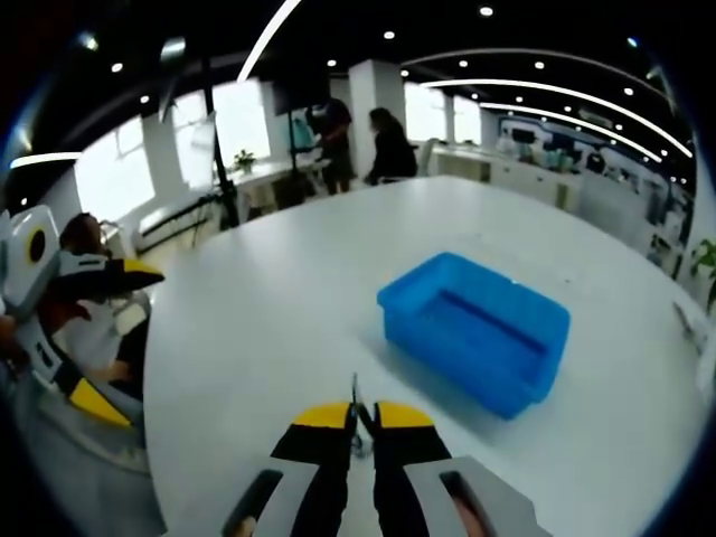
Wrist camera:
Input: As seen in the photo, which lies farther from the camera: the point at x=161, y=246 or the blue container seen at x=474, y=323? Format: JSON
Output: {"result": "point at x=161, y=246"}
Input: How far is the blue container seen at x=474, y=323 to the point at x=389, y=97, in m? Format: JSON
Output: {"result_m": 4.03}
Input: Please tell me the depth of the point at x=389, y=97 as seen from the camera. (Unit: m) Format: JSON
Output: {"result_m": 2.89}
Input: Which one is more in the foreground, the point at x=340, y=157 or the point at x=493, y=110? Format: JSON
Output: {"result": "point at x=340, y=157"}
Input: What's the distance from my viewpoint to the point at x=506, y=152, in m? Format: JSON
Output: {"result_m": 3.84}
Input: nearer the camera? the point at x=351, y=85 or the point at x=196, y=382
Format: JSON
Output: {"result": "point at x=196, y=382"}
